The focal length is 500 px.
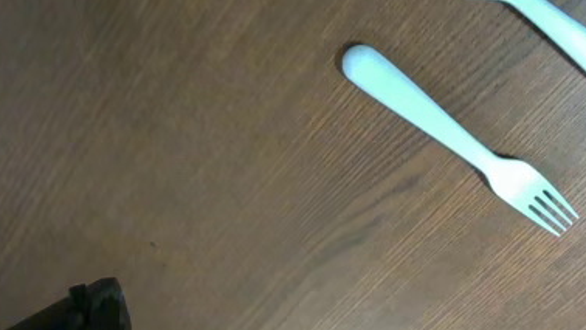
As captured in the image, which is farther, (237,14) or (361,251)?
(361,251)

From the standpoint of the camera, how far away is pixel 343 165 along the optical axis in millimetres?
305

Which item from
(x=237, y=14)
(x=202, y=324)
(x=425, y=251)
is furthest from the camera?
(x=202, y=324)

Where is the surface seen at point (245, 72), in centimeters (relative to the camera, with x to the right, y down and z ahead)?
(-2.7, -5.5, 30.0)

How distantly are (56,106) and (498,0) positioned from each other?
27.5 centimetres

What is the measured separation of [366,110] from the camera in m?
0.29

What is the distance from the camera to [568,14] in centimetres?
24.4

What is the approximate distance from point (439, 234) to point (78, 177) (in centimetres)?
23.6

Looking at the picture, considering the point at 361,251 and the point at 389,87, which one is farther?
the point at 361,251

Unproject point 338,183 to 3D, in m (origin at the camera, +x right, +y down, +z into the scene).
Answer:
(0.029, 0.011, 0.310)

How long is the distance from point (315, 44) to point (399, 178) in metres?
0.09

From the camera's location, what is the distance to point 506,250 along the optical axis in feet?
0.98

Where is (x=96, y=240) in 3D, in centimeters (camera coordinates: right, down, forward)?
(-13.0, 5.0, 36.8)

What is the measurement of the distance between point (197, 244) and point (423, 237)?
14.8cm

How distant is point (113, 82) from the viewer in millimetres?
323

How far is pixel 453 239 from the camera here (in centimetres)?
30.5

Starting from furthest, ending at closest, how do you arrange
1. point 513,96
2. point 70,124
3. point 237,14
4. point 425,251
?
point 70,124
point 425,251
point 237,14
point 513,96

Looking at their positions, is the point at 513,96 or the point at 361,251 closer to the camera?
the point at 513,96

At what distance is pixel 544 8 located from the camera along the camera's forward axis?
0.24 m

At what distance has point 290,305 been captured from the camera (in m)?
0.35

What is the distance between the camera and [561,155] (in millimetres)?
270

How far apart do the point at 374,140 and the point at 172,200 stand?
138 millimetres

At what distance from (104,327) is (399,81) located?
212mm
